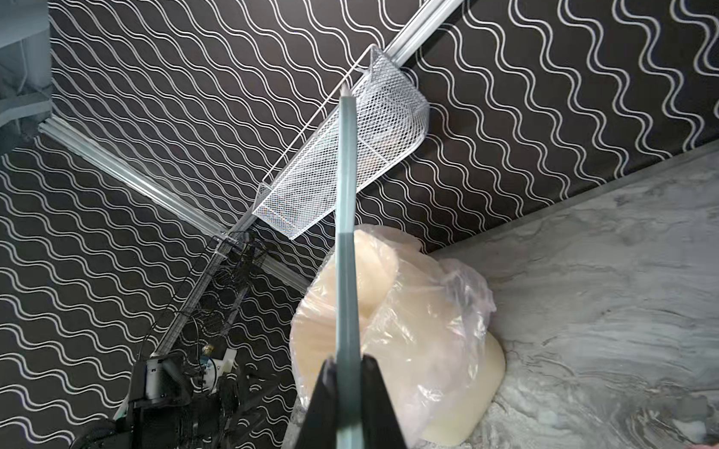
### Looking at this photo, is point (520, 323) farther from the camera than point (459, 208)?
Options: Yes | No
No

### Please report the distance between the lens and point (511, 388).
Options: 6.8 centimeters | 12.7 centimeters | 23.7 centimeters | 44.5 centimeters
44.5 centimeters

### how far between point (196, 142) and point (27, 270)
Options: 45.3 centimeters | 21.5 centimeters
45.3 centimeters

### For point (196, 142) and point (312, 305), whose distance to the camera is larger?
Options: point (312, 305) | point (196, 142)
point (196, 142)

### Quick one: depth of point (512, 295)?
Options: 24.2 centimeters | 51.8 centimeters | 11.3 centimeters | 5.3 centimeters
51.8 centimeters

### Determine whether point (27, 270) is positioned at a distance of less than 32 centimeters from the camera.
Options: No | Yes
No

